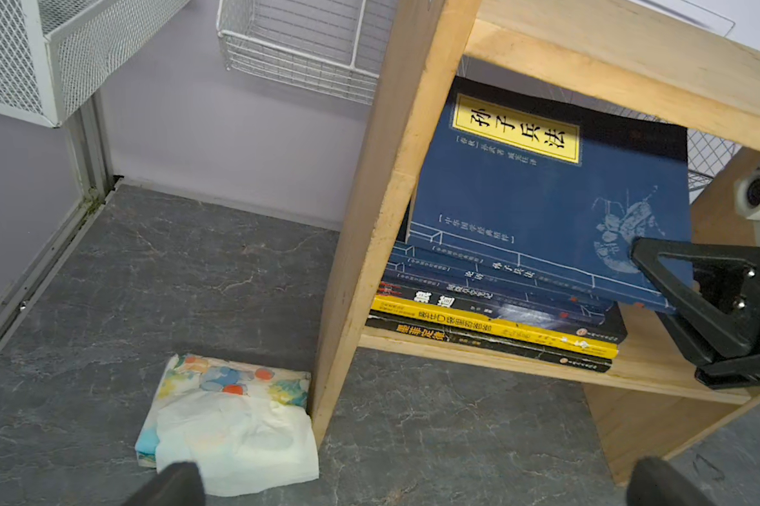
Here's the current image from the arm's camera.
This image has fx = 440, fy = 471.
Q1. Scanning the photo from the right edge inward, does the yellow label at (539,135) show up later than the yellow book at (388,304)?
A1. No

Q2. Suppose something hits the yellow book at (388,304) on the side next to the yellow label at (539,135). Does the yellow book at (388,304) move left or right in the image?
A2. Left

